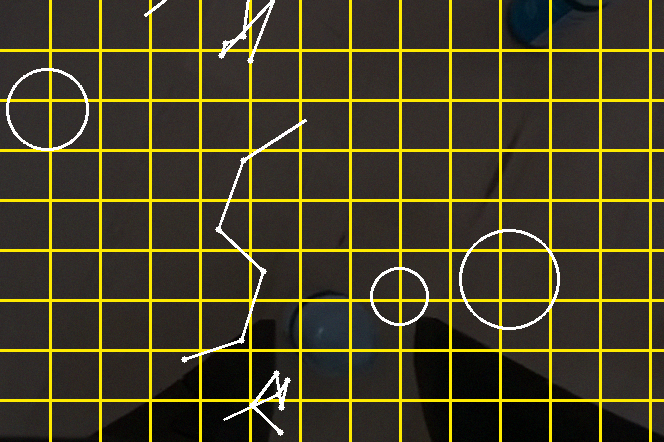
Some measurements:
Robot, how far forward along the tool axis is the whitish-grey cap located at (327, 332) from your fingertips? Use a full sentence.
The forward distance from the fingertips along the approach axis to the whitish-grey cap located at (327, 332) is 8 millimeters.
